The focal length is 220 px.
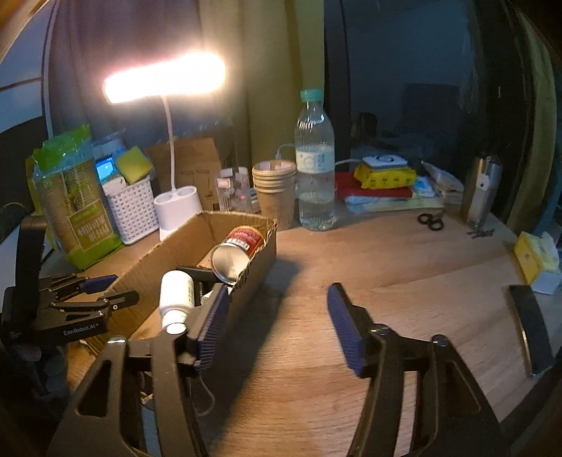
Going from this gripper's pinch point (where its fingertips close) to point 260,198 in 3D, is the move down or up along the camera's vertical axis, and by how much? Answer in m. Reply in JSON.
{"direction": "up", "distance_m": 0.089}

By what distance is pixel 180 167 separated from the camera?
0.40 meters

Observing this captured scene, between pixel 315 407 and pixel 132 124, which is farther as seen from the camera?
pixel 132 124

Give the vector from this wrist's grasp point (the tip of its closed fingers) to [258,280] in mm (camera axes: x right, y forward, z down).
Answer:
(-25, 137, 27)

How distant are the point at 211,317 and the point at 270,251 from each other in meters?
0.20

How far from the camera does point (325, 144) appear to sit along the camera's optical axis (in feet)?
0.98

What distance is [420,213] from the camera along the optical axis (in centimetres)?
39.3

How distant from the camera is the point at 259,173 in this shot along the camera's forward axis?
0.33m

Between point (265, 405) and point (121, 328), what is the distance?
18.7 cm

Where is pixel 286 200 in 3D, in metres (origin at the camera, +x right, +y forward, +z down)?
(0.014, 0.354, -0.049)

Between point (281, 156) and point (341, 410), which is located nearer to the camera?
point (341, 410)

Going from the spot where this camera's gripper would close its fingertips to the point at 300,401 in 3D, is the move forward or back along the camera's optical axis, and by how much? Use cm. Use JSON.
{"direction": "forward", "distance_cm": 2.1}

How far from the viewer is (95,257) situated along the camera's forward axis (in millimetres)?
317

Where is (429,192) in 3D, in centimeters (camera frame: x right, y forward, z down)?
(36.7, 42.6, -9.1)

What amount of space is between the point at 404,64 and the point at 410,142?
26.5 centimetres

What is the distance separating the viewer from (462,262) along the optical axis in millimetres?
259

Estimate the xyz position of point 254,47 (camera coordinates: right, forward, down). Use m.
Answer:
(-0.050, 0.339, -0.390)

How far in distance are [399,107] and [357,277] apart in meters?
0.55

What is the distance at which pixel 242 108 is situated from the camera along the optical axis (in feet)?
1.45

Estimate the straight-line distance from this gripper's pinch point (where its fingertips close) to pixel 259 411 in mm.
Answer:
128

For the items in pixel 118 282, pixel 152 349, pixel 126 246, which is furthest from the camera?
pixel 126 246

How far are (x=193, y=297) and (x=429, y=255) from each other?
13.86 inches

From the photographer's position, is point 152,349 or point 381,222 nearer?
point 152,349

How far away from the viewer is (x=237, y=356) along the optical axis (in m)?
0.20

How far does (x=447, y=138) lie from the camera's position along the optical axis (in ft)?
1.77

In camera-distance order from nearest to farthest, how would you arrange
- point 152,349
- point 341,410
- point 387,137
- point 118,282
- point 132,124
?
point 152,349 → point 341,410 → point 118,282 → point 132,124 → point 387,137

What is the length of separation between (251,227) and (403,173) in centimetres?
34.3
